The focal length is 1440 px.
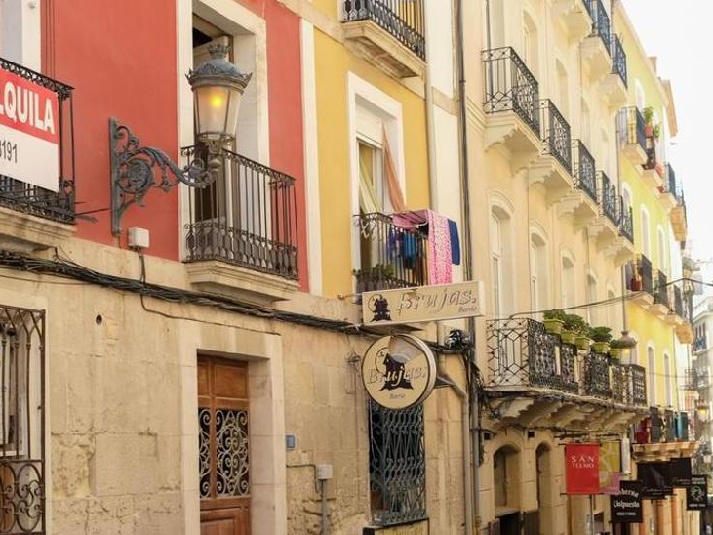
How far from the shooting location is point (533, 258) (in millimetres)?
20418

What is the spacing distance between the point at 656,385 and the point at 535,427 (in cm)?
1420

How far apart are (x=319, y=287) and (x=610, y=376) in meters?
11.1

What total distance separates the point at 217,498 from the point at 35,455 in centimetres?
272

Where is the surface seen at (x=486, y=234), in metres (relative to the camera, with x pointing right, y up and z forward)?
(1.51, 0.38, 16.77)

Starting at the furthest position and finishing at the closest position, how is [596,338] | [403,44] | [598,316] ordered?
[598,316] > [596,338] > [403,44]

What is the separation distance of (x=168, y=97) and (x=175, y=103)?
0.10 metres

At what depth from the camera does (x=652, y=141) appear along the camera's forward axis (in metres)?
32.9

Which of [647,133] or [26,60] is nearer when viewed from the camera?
[26,60]

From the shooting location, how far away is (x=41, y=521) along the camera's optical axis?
8076mm

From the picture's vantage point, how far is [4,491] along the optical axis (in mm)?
7851

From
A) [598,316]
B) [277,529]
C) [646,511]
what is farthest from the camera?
[646,511]

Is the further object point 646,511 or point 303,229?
point 646,511

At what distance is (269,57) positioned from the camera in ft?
37.8

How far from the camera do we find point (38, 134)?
26.4ft

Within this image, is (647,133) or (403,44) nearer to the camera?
(403,44)

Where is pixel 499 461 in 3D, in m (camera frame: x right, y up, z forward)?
(1.83, -2.47, 18.33)

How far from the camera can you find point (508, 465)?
60.9ft

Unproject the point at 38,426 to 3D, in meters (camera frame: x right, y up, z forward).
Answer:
(-1.81, -0.90, 8.18)

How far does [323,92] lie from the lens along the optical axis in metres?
12.6

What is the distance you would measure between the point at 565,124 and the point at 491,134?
4.46 meters

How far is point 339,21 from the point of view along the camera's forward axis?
12968 millimetres

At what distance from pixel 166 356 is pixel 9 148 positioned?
2409 mm
